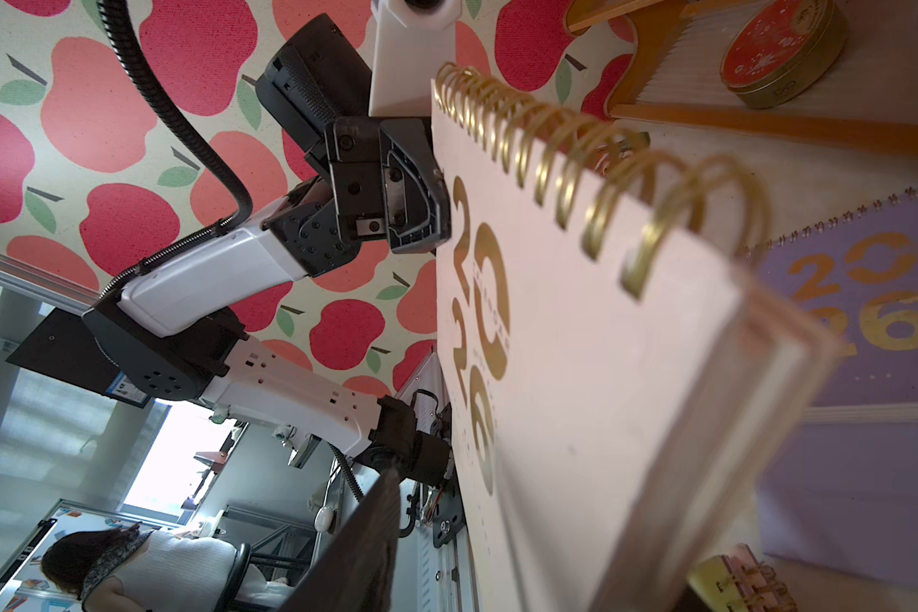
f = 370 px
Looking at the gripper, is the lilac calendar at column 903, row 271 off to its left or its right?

right

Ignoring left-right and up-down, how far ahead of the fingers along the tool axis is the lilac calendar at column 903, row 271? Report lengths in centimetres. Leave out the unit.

15.9

